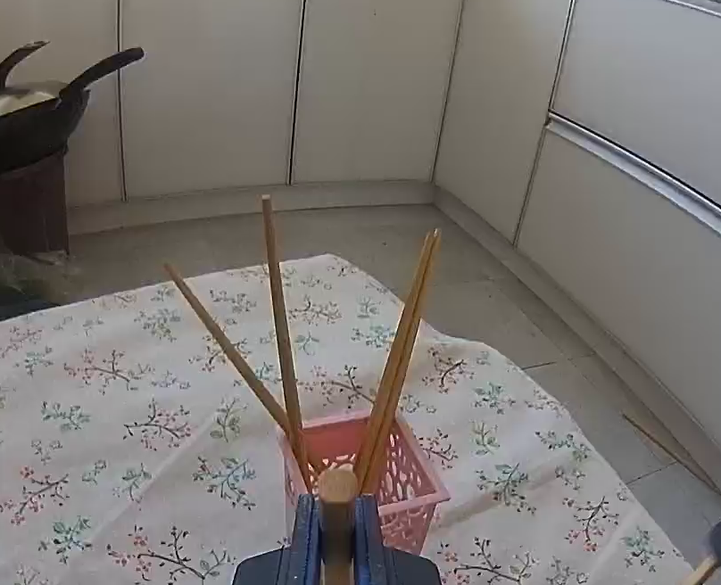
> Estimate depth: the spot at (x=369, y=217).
1430 millimetres.
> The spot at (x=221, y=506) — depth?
360 millimetres.
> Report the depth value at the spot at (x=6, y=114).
713 millimetres.
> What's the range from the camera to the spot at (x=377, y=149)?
1387 millimetres.
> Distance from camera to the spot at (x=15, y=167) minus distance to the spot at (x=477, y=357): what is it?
252 millimetres.
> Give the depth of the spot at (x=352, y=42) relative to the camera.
1199 millimetres.
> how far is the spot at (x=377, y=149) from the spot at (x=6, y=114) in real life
901 millimetres.
